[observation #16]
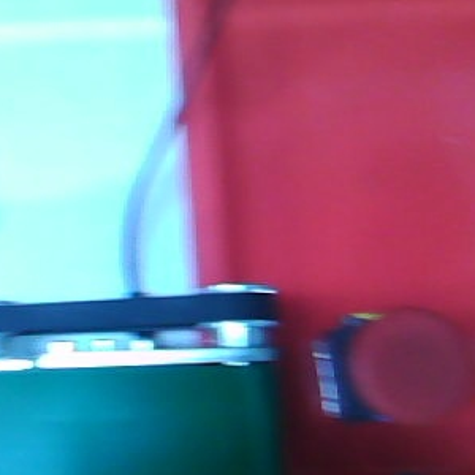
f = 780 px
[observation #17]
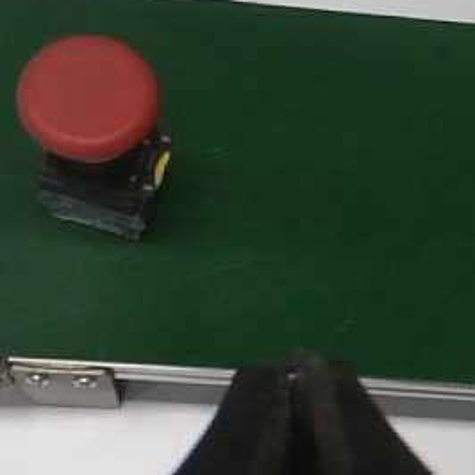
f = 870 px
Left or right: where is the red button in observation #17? Left.
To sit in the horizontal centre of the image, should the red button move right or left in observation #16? Left.
